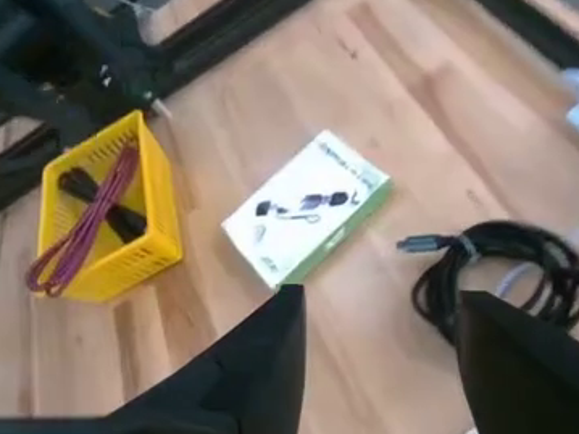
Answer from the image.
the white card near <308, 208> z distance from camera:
15.6 in
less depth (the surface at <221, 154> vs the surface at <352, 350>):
The surface at <352, 350>
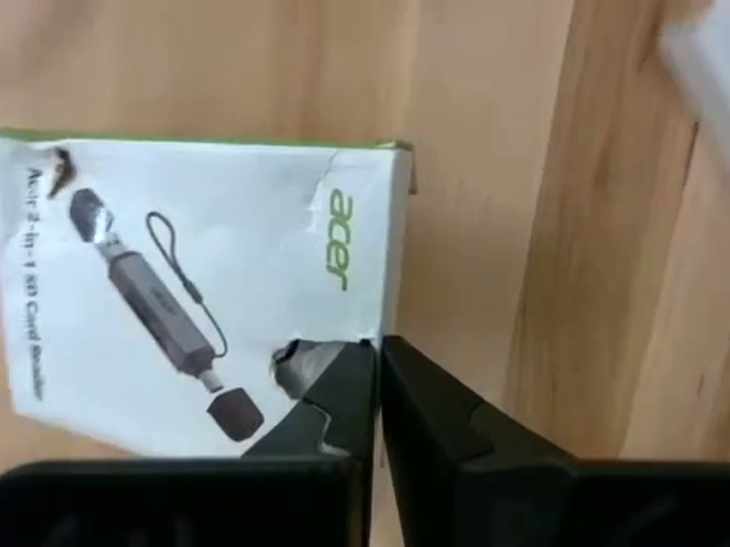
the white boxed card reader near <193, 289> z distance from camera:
4.8 in
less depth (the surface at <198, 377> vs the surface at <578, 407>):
The surface at <198, 377>
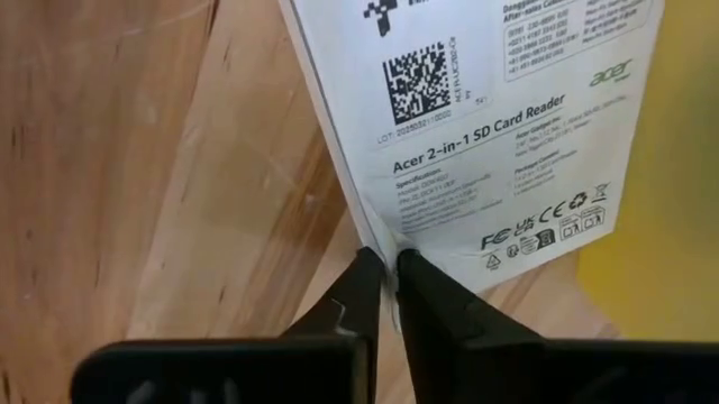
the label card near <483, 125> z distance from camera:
3.8 in
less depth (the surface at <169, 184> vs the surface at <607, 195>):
The surface at <169, 184>
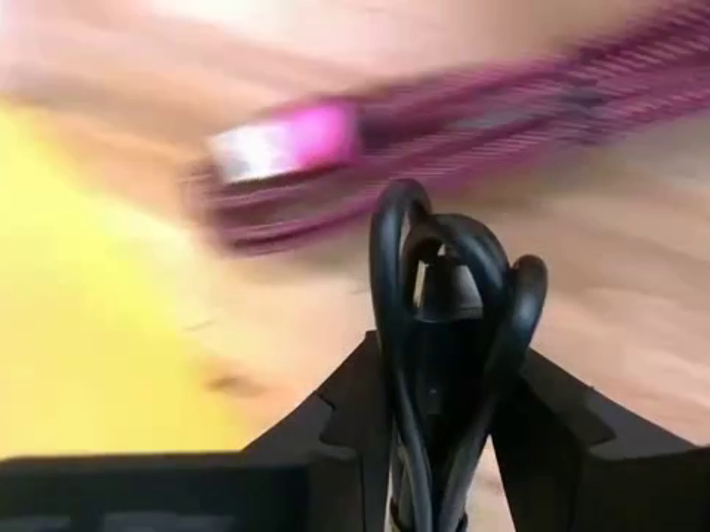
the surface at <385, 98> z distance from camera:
4.3 in
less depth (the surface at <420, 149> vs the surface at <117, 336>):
The surface at <420, 149>
